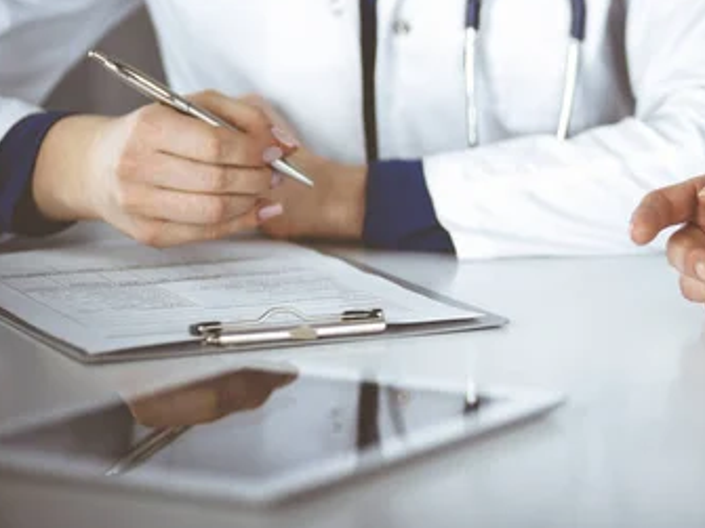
How far is the silver pen at column 182, row 106 from the clipboard metal clip at column 289, row 329, in m? -> 0.19 meters
Is the silver pen at column 182, row 106 less than 0.5 meters away from where the picture was taken? -> no
Which lies at a shorter distance from the camera: the clipboard metal clip or point column 407, row 47? -> the clipboard metal clip
